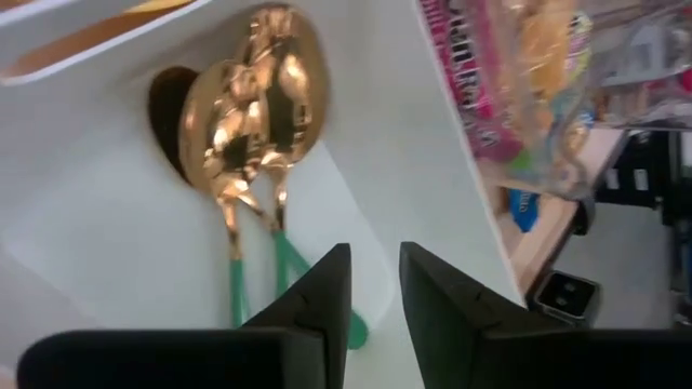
Left/right offset of the green handle @ column 289, row 255 with respect to the end effector? left 0.041 m
Forward distance along the tool axis, fingertips to the green handle @ column 289, row 255? 0.064 m
